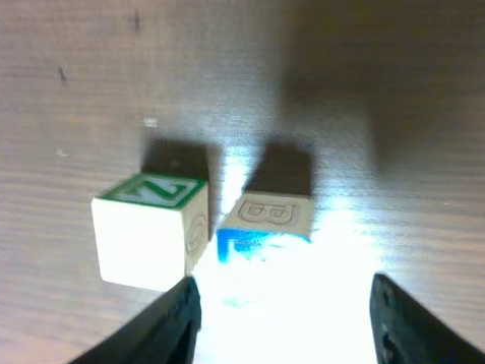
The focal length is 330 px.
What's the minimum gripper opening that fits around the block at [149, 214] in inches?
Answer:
about 1.5 inches
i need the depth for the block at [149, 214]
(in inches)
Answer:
about 4.1 inches
